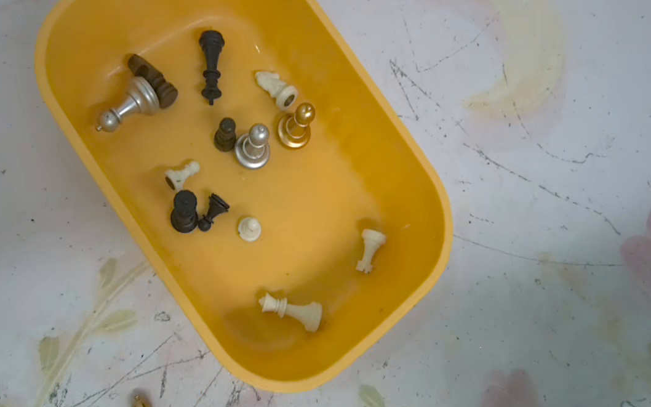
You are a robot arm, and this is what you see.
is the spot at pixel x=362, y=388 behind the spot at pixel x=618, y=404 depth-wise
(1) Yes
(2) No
(2) No
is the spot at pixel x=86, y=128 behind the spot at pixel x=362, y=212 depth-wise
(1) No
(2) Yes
(1) No
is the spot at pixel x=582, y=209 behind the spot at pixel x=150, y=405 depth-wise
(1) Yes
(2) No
(1) Yes
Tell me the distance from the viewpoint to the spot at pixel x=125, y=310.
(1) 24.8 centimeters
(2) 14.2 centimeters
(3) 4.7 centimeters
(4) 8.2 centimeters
(1) 24.8 centimeters
